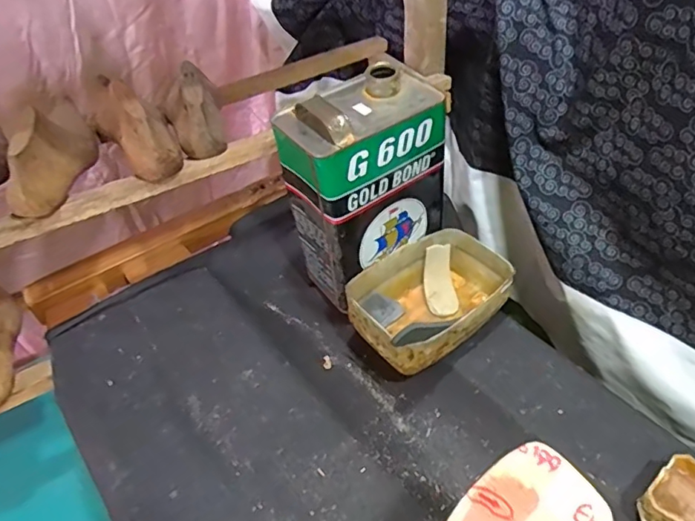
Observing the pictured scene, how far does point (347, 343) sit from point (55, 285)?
15.51 inches

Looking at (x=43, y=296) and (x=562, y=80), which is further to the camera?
(x=43, y=296)

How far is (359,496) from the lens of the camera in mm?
486

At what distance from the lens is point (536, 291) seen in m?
0.90

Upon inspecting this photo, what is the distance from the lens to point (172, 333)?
25.60 inches

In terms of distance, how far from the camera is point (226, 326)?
2.149 feet

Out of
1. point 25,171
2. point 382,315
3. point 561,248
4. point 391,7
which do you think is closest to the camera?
point 25,171

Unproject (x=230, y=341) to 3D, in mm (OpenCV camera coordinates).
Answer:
(-140, 97, 640)

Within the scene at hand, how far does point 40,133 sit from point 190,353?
28.7 cm

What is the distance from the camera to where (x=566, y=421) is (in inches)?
20.43

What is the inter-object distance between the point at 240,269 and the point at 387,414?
0.29 m

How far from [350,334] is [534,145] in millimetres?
352

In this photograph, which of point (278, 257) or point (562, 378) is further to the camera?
point (278, 257)

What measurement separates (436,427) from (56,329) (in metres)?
0.49

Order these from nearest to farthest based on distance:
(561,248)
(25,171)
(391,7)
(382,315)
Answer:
(25,171), (382,315), (561,248), (391,7)

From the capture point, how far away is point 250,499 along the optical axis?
496 millimetres

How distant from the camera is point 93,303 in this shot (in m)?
0.71

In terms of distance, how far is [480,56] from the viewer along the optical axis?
749 mm

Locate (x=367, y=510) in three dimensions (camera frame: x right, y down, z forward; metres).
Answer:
(0.018, 0.228, 0.475)

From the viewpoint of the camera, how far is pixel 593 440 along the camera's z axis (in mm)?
502

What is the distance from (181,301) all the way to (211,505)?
0.913 feet

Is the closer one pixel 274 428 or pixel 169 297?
pixel 274 428

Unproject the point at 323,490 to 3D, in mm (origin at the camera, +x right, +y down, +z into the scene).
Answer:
(-22, 216, 493)
